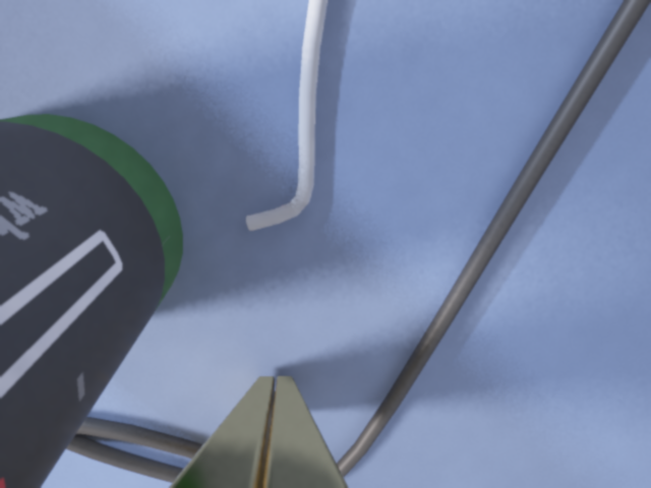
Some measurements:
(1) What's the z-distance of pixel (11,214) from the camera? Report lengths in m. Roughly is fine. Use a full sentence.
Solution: Pixel (11,214) lies at roughly 0.06 m from the camera.
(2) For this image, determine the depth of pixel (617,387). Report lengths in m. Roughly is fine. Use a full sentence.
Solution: In camera coordinates, pixel (617,387) has a depth of 0.13 m.
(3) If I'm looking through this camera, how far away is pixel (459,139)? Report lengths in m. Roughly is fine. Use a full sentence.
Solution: Pixel (459,139) sits 0.10 m from the camera.
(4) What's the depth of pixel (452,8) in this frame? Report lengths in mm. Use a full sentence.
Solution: The camera sees pixel (452,8) at a depth of 93 mm.
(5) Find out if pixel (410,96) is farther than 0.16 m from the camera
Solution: No
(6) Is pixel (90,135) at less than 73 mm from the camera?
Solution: No
